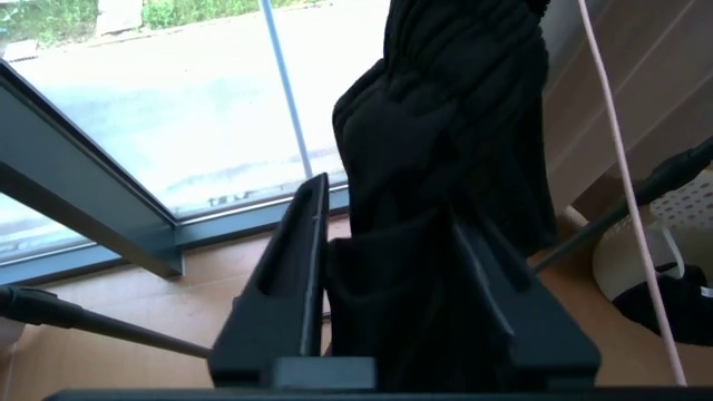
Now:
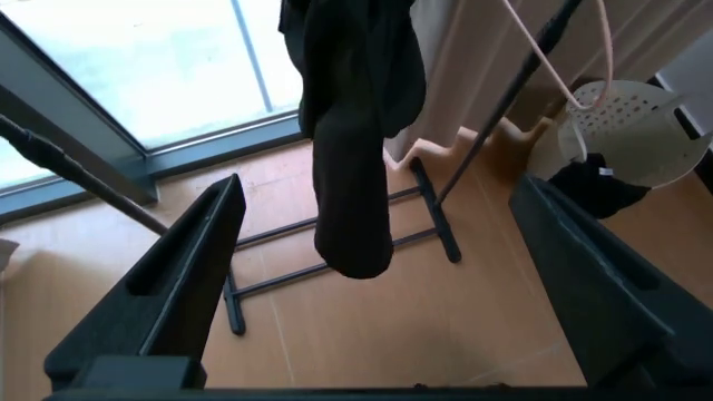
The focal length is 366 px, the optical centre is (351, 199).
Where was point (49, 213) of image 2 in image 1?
[74, 277]
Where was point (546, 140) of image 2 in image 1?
[620, 236]
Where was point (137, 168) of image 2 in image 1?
[162, 239]
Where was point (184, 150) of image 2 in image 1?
[220, 220]
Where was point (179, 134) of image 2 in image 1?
[216, 201]
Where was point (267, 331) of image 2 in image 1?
out of view
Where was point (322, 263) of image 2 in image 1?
hidden
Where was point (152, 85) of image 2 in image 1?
[190, 158]
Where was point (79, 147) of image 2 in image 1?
[107, 225]
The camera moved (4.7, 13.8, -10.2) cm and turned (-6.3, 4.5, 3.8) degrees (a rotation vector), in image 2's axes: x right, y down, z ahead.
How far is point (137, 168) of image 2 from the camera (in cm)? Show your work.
Match in image 1: (162, 239)
Lens distortion: small
Corrected for the turn = (162, 239) rotated by (6.3, -4.5, -3.8) degrees = (128, 213)
Parallax in y = 213 − 168 = 45 px
Pixels from centre = 213 − 199 = 14 px
Depth = (focal length × move down − pixels from centre × move ahead) / parallax = (366 × 13.8 − 14 × (-10.2)) / 45 = (5050.8 − (-142.8)) / 45 = 5193.6 / 45 = 115.4 cm
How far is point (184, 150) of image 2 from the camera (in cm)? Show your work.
Match in image 1: (220, 220)
Lens distortion: small
Corrected for the turn = (220, 220) rotated by (6.3, -4.5, -3.8) degrees = (187, 190)
Parallax in y = 190 − 150 = 40 px
Pixels from centre = 190 − 199 = -9 px
Depth = (focal length × move down − pixels from centre × move ahead) / parallax = (366 × 13.8 − (-9) × (-10.2)) / 40 = (5050.8 − 91.8) / 40 = 4959 / 40 = 124.0 cm
